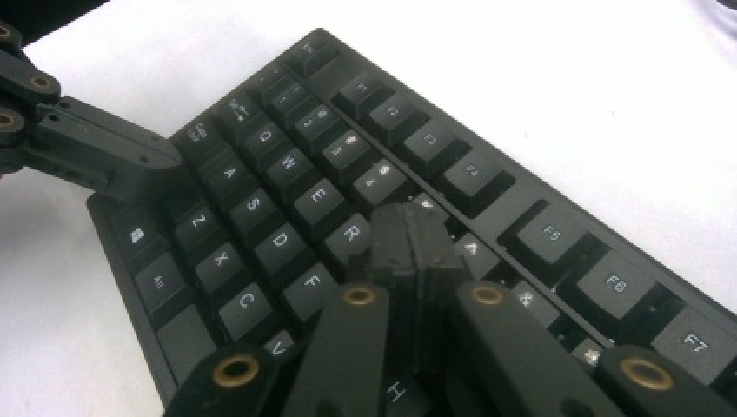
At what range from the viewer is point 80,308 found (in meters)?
0.15

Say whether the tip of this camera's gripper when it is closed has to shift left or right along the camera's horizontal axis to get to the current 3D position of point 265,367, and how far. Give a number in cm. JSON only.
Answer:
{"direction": "left", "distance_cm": 2.3}

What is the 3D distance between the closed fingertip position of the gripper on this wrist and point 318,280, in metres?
0.03

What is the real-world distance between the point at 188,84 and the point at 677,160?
0.22 metres

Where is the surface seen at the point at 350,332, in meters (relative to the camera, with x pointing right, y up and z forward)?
(-0.003, -0.019, 0.057)

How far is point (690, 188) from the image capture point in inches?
4.84

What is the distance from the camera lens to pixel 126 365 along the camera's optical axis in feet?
0.43

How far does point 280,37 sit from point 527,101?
0.446 feet

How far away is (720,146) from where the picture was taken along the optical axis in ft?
0.42

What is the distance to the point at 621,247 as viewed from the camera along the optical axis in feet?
0.32

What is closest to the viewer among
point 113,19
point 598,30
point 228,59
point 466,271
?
point 466,271

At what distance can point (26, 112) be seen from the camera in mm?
125

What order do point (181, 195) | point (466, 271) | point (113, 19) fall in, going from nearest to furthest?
point (466, 271) < point (181, 195) < point (113, 19)

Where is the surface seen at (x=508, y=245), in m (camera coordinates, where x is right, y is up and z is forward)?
(0.039, -0.011, 0.106)

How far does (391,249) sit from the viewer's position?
0.08 m

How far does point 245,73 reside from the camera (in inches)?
7.85

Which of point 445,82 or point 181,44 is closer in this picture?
point 445,82

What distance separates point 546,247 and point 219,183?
11.0 cm

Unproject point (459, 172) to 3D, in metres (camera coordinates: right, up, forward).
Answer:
(0.028, 0.011, 0.116)

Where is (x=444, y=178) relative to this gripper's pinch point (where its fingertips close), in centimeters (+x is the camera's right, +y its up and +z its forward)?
(1.5, 1.6, 0.5)

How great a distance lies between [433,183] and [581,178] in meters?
0.06

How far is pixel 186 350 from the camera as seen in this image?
0.11 m

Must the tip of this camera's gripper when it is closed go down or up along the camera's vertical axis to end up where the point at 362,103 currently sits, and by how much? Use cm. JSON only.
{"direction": "up", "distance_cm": 4.6}

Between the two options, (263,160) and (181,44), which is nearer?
(263,160)

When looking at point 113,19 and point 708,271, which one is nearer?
point 708,271

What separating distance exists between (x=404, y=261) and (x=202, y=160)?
0.351ft

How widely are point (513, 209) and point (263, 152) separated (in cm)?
8.9
